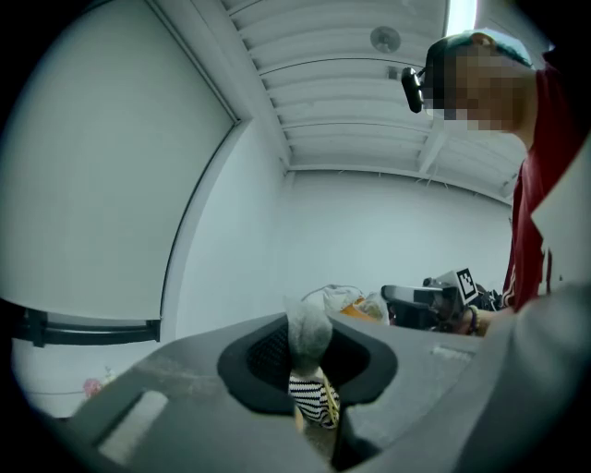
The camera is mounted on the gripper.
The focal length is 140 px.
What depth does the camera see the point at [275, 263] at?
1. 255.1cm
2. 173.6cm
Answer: 2.
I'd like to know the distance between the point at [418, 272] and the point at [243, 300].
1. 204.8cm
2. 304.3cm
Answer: 1.
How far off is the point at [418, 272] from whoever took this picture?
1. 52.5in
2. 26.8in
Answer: 1.
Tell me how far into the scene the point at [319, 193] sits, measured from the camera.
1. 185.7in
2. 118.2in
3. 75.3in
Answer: 3.
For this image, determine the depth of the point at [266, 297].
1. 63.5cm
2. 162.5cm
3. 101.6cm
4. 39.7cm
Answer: 2.
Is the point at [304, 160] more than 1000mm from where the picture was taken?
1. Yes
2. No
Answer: 1.
